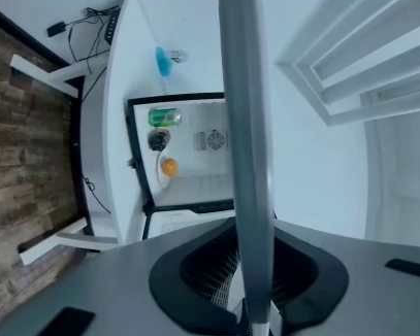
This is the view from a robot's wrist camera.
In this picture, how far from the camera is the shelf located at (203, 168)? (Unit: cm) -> 75.7cm
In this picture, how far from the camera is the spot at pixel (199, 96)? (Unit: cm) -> 45.7cm
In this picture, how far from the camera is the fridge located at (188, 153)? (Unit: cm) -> 72.8cm
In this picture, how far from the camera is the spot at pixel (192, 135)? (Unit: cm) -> 70.0cm
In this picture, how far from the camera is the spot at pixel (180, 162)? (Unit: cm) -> 74.2cm
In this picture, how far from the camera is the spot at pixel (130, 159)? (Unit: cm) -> 52.5cm
